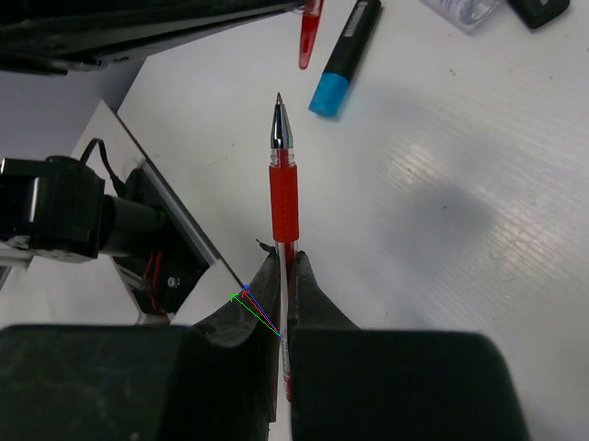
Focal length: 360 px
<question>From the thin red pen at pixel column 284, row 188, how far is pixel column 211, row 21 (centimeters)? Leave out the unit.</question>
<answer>5.7</answer>
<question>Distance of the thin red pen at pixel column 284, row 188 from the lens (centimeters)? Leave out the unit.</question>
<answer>13.0</answer>
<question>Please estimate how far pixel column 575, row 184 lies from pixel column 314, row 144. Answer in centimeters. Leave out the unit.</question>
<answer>18.7</answer>
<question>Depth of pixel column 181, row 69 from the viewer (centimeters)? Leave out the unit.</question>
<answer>46.4</answer>
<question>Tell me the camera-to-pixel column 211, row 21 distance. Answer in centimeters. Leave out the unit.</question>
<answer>10.0</answer>
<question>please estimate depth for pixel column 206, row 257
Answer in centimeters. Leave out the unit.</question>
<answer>35.9</answer>
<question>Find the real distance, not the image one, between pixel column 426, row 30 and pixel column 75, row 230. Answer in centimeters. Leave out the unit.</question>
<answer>32.9</answer>
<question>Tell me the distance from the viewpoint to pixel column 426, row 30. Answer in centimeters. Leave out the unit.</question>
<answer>27.3</answer>
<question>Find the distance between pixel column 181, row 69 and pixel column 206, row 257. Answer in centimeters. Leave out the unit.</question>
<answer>26.0</answer>
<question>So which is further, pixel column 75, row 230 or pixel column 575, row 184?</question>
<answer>pixel column 75, row 230</answer>
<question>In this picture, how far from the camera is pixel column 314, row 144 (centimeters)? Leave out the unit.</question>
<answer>31.3</answer>
